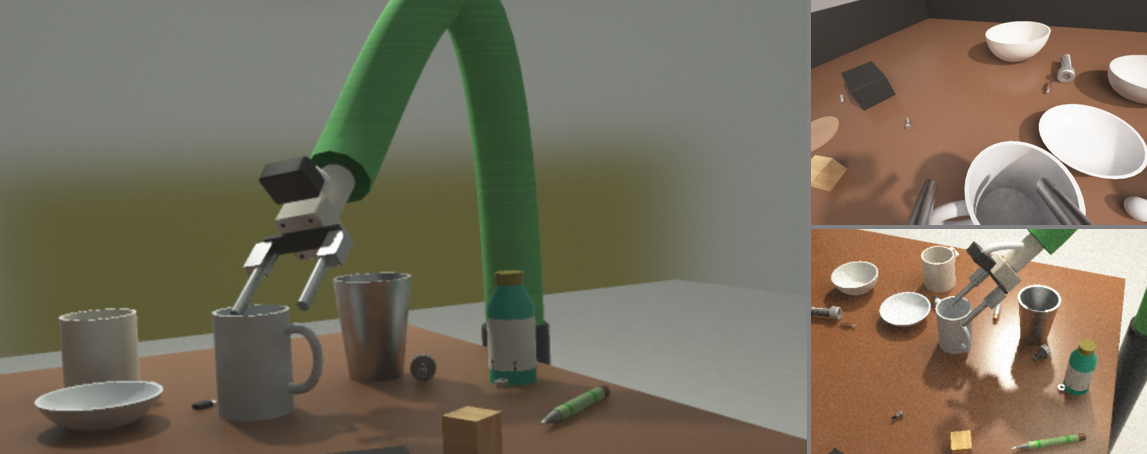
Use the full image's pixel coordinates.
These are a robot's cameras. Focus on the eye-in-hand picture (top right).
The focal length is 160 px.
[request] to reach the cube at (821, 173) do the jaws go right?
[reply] No
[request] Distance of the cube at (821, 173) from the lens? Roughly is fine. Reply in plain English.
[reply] It's 215 millimeters away.
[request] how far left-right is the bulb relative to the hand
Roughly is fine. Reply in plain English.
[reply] Estimate: 158 millimeters to the right.
